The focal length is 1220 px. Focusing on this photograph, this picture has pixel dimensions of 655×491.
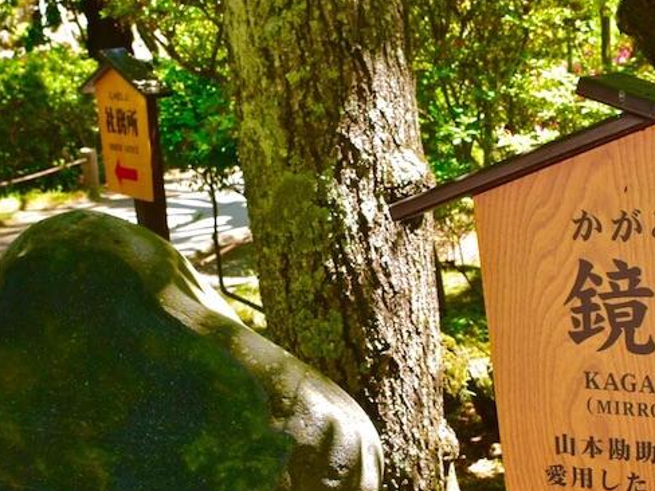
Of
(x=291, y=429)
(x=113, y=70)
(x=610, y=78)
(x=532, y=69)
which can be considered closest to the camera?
(x=610, y=78)

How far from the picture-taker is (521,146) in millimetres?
7429

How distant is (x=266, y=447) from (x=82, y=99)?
1525cm

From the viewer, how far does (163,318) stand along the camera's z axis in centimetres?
330

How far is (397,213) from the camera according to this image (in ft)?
8.95

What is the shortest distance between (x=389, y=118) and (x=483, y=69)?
3.92 metres

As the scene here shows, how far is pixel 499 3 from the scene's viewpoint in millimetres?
8185

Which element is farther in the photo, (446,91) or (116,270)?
(446,91)

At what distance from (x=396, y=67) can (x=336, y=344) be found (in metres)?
1.05

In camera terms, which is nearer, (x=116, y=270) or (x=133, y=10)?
(x=116, y=270)

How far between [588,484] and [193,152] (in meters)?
5.78

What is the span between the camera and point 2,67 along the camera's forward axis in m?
18.0

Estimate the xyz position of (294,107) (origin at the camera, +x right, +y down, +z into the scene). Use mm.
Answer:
(-119, -493, 4433)

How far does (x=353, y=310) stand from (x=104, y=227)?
1.25 meters

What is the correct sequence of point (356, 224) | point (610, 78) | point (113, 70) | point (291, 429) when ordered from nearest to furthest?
1. point (610, 78)
2. point (291, 429)
3. point (356, 224)
4. point (113, 70)

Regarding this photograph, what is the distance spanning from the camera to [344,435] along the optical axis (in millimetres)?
3152

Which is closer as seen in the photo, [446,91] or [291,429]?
[291,429]

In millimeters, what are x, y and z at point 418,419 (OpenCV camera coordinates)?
(342, 655, 4576)

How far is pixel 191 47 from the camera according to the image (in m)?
8.87

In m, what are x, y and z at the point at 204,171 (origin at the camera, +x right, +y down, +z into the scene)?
(-0.79, -0.48, 7.87)

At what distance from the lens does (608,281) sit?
8.02 ft

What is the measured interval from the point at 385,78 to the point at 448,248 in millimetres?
6622

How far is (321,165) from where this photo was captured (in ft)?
14.5
